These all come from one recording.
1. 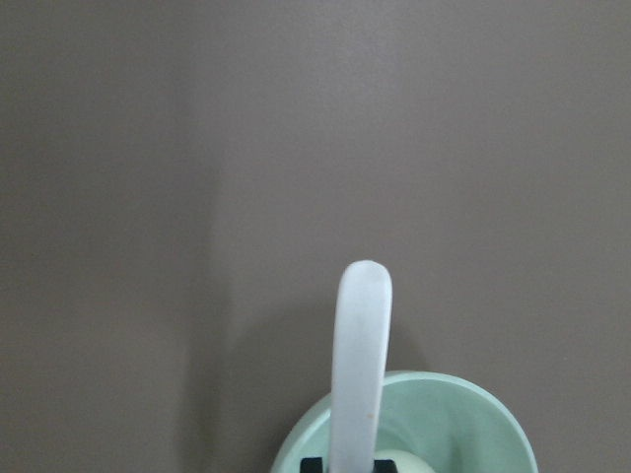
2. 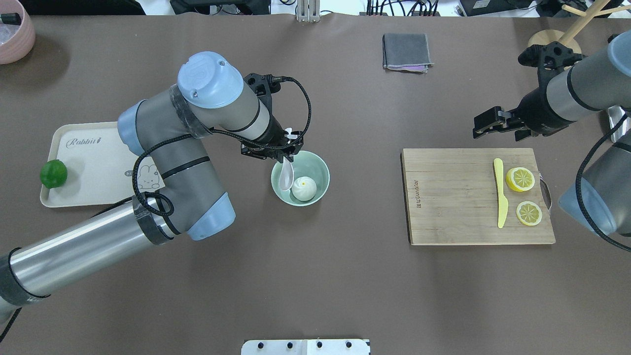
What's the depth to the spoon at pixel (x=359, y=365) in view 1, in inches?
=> 4.7
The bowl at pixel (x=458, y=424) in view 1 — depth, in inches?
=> 9.2
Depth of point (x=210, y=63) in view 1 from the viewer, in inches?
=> 9.4
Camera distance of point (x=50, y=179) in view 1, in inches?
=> 8.5
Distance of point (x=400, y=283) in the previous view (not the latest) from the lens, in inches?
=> 10.4
